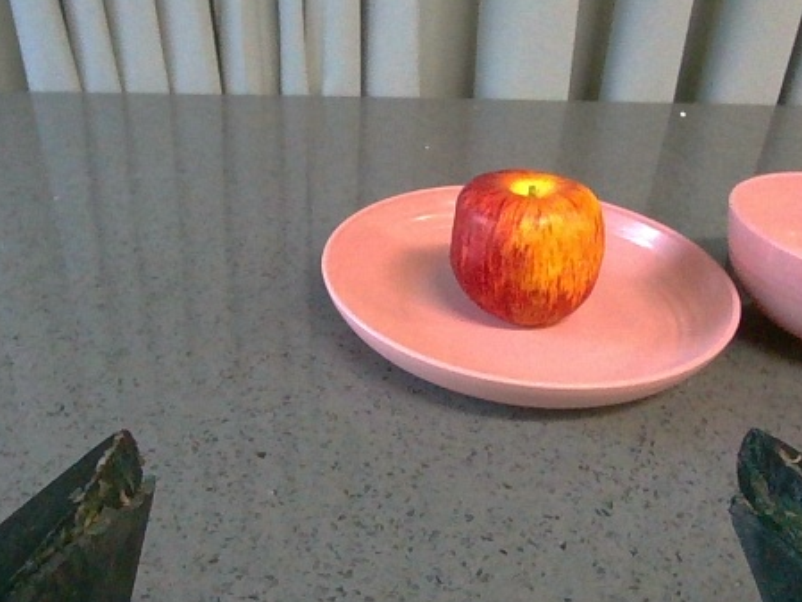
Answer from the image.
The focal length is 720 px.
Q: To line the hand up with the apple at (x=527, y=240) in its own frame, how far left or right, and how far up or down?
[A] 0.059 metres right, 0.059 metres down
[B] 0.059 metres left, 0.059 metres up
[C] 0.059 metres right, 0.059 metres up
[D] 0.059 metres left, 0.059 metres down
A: [A] 0.059 metres right, 0.059 metres down
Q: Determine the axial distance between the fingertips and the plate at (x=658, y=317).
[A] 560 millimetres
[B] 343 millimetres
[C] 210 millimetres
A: [C] 210 millimetres
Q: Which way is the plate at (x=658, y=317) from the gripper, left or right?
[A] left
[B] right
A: [B] right
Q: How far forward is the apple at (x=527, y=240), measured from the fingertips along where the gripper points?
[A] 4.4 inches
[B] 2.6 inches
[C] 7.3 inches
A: [C] 7.3 inches
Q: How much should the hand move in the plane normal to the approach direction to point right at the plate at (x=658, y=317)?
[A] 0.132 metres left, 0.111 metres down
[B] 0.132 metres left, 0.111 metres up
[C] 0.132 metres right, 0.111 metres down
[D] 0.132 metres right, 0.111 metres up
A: [C] 0.132 metres right, 0.111 metres down
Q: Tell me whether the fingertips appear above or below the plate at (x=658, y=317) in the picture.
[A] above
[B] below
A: [B] below
